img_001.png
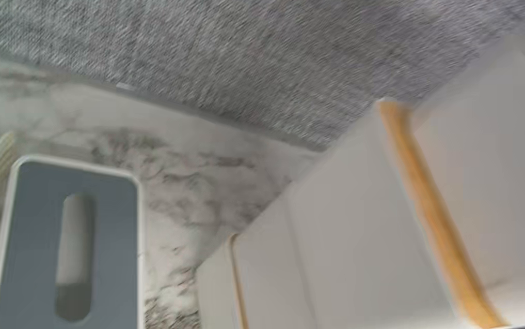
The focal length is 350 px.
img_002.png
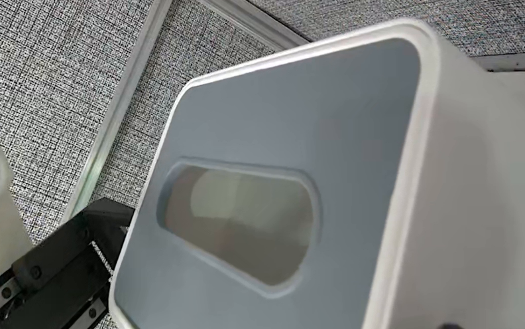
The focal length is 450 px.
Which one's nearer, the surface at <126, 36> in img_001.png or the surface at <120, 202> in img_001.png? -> The surface at <120, 202> in img_001.png is closer.
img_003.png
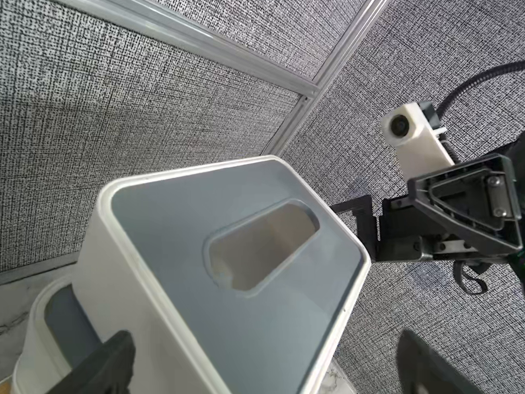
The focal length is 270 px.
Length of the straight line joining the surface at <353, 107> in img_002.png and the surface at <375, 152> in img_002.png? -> Close to 1.7 cm.
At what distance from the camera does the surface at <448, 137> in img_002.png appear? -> Its depth is about 11.0 cm.
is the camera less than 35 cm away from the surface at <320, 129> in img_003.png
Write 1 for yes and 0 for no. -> 0
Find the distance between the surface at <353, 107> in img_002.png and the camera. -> Its depth is about 12.9 cm.
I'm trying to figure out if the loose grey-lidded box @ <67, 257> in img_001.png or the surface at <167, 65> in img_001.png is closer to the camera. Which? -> The loose grey-lidded box @ <67, 257> in img_001.png is the nearer one.
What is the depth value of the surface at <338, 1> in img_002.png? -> It's roughly 69.8 cm from the lens.
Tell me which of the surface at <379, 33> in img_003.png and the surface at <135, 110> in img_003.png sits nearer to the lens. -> The surface at <135, 110> in img_003.png is the nearer one.
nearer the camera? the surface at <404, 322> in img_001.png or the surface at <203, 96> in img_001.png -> Looks like the surface at <404, 322> in img_001.png.
